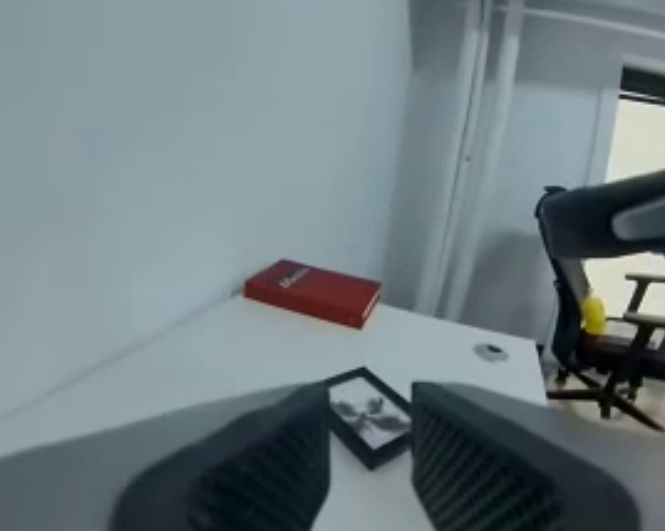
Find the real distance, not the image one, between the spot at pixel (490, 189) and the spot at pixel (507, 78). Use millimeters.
They're about 557 millimeters apart.

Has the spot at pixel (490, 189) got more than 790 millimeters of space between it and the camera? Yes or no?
Yes.

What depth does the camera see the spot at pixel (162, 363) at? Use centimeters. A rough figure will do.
I'd say 52 centimeters.

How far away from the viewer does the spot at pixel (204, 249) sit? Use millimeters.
Somewhere near 658 millimeters.

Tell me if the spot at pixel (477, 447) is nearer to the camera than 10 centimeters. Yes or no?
Yes.

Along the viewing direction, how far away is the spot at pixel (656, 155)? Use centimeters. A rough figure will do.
170 centimeters.

